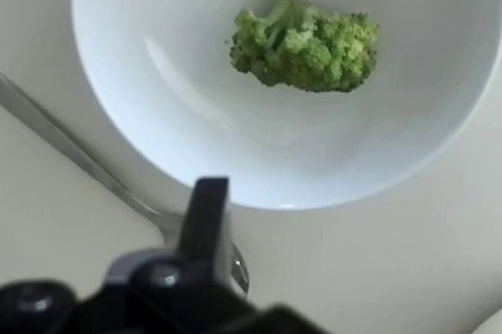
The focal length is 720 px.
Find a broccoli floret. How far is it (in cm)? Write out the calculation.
Pixel: (305, 45)
Endpoints: (234, 32), (375, 51)
Apparent size = √((375 − 234)² + (51 − 32)²) = 142 px
True size ≈ 6.8 cm
Distance from the camera = focal length × true size ÷ apparent size = 720 × 6.8 ÷ 142 = 34.5 cm
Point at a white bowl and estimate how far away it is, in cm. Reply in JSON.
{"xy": [309, 149], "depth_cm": 35.9}
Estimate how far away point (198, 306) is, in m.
0.11
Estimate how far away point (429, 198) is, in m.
0.40
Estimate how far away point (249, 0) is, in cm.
35.1
